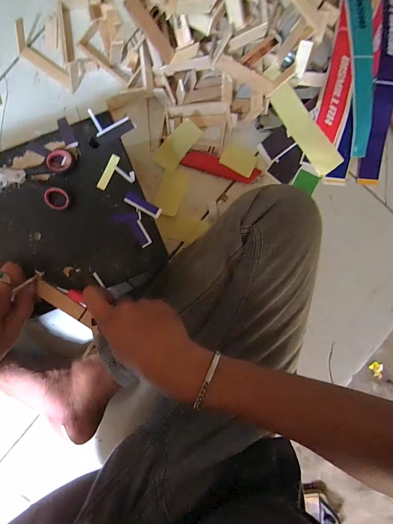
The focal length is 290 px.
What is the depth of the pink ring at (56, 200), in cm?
35.5
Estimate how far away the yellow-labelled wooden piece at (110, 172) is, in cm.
35.7
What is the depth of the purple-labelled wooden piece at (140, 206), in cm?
36.7
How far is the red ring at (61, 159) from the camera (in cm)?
35.6
